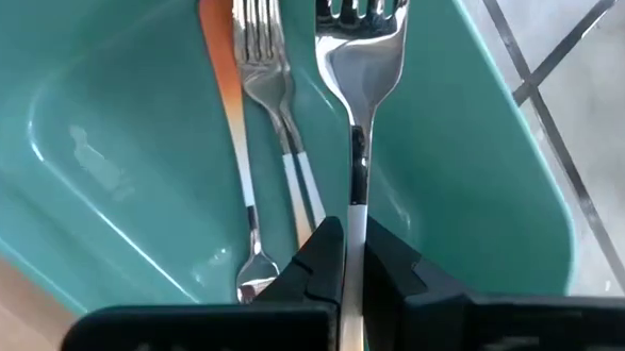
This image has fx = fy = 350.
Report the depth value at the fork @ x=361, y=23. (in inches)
3.0 inches

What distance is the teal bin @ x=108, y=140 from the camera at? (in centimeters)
14.0 centimeters

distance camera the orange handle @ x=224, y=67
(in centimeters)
15.4 centimeters

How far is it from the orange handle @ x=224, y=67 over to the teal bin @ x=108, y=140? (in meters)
0.057 meters

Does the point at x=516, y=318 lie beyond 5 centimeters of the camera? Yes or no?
no

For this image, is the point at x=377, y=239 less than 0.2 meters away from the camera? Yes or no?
yes

